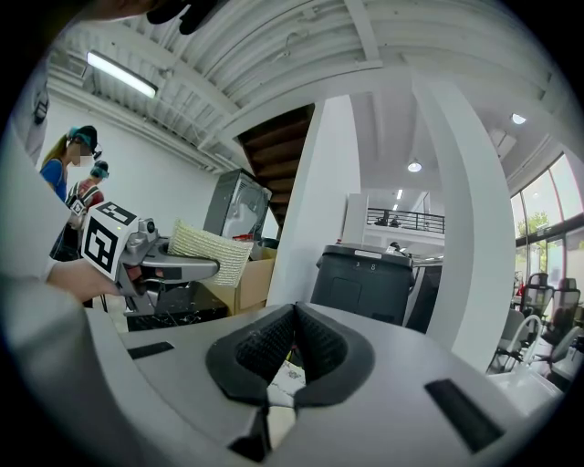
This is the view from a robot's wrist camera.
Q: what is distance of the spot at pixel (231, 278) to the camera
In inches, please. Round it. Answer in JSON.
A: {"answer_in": 9}
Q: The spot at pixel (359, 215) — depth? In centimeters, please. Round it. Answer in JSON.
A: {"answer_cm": 177}
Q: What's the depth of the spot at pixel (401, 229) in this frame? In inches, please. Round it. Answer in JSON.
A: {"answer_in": 185}
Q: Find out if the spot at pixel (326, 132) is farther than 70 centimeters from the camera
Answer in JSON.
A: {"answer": true}
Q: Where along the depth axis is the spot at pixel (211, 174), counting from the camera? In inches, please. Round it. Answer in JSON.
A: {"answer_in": 116}
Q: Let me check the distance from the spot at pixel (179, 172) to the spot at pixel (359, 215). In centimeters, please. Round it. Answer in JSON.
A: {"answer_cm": 365}
